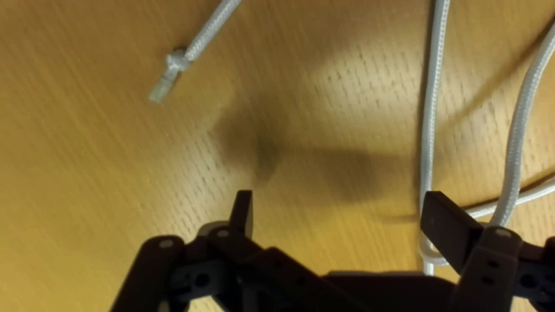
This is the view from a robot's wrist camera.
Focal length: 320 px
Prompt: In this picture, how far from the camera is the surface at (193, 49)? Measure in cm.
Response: 15.9 cm.

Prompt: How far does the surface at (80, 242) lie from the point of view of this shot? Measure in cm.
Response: 19.9 cm.

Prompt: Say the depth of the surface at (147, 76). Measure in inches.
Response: 6.6 in.

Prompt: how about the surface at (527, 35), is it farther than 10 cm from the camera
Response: Yes.

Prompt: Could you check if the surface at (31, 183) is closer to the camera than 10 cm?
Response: No.

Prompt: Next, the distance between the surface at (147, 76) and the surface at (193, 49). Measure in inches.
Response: 1.2 in.

